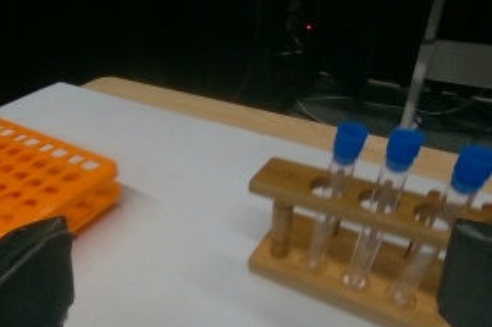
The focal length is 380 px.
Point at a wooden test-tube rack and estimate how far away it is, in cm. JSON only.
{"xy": [287, 180], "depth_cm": 23.8}
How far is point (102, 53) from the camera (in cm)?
149.5
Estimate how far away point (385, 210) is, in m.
0.210
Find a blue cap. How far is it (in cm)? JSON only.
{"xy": [478, 159], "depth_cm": 17.4}
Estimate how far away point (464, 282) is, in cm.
8.0
